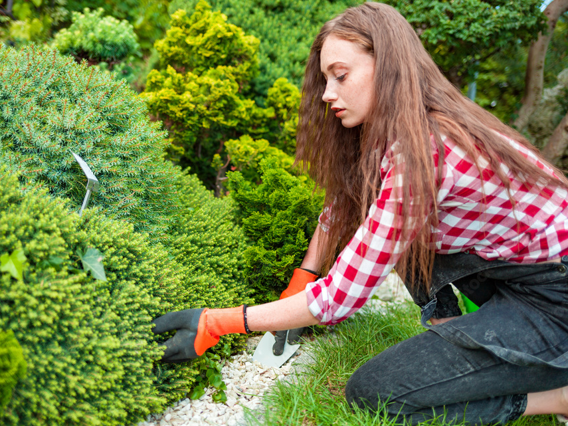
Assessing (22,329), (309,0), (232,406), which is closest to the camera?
(22,329)

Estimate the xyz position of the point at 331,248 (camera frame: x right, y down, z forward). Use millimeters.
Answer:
(223, 171, 2083)

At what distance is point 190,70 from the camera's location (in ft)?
11.1

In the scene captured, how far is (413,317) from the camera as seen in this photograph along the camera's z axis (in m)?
2.69

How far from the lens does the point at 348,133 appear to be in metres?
1.99

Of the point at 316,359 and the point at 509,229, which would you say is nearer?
the point at 509,229

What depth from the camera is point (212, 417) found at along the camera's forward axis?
1.74 meters

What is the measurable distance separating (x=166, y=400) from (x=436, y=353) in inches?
40.7

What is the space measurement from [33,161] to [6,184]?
0.26 metres

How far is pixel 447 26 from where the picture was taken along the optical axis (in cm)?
365

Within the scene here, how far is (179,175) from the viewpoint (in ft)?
7.49

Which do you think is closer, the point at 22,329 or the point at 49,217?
the point at 22,329

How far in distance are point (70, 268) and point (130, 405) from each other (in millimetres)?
527

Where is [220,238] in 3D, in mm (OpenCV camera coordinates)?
(-341, 138, 2311)

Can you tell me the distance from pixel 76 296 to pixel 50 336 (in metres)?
0.14

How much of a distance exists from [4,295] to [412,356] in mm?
1423

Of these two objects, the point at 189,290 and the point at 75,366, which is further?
the point at 189,290

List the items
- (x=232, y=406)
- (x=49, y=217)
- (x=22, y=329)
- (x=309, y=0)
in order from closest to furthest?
(x=22, y=329)
(x=49, y=217)
(x=232, y=406)
(x=309, y=0)

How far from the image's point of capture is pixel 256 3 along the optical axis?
3.92 metres

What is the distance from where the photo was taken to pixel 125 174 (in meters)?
1.90

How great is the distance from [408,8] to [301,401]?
3.39 m

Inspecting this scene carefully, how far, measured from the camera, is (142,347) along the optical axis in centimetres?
153

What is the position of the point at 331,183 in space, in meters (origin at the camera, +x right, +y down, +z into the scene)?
(0.22, -0.14, 2.05)
